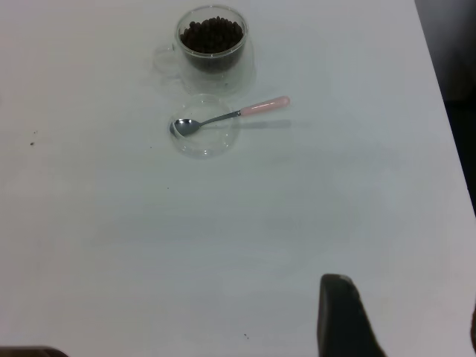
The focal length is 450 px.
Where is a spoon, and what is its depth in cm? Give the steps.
Position in the image: (186, 126)
Endpoints: (176, 128), (288, 104)
Apparent size = √((288 − 176)² + (128 − 104)²) = 115 px
Physical size ≈ 14.3 cm
Depth = focal length × physical size ÷ apparent size = 450 × 14.3 ÷ 115 = 56.0 cm
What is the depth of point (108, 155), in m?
0.55
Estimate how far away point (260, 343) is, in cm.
44.1
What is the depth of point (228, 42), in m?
0.55
